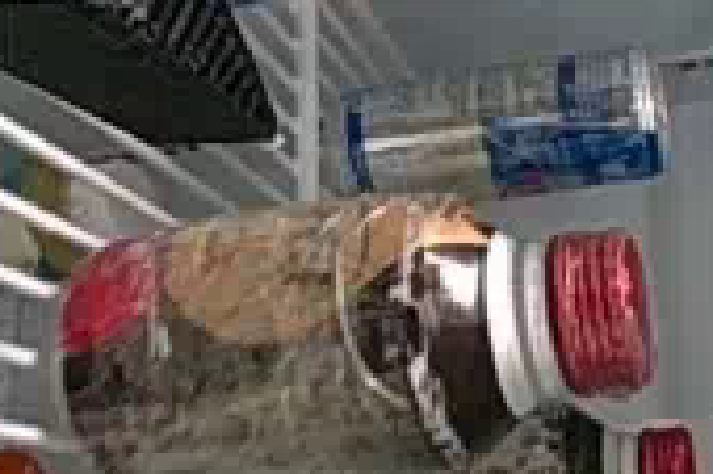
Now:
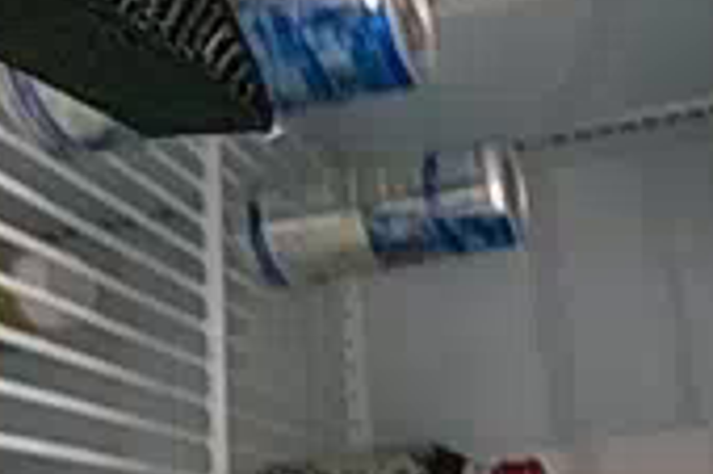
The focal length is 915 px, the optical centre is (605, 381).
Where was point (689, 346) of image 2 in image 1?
out of view
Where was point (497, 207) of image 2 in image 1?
[644, 125]
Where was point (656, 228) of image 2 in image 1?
out of view
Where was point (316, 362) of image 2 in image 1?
hidden
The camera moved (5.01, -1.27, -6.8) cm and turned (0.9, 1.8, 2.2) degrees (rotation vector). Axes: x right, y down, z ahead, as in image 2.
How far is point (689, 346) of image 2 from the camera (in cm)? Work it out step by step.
Same point in image 1: out of view, so can't triangulate
Depth ≈ 56.4 cm
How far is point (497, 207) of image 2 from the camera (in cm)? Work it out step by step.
Same point in image 1: (644, 125)
Lens distortion: small
With the camera's turn undone = (644, 125) rotated by (-0.9, -1.8, -2.2) degrees = (606, 140)
Disparity in x = 606 − 497 = 109 px
Pixels from centre = 606 − 605 = 1 px
Depth = (focal length × move right − pixels from centre × move ahead) ÷ disparity = (915 × 5.01 − 1 × (-6.8)) ÷ 109 = (4584.15 − (-6.8)) ÷ 109 = 4590.95 ÷ 109 = 42.1 cm
